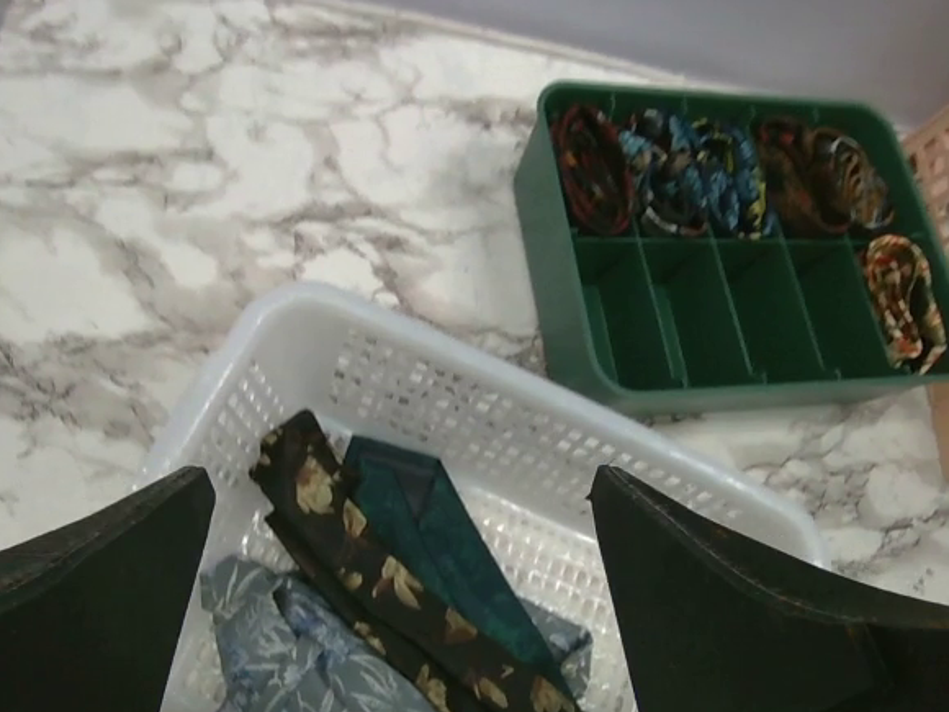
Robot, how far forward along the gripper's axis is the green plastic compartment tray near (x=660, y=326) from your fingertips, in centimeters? 22.7cm.
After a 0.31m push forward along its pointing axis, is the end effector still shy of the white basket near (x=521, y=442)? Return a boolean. False
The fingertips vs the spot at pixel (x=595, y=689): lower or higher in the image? Higher.
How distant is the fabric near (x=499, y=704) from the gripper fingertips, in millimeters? 238mm.
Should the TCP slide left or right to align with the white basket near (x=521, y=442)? Right.
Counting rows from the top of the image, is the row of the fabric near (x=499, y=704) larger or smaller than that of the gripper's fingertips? Larger.
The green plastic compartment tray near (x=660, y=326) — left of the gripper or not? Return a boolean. False
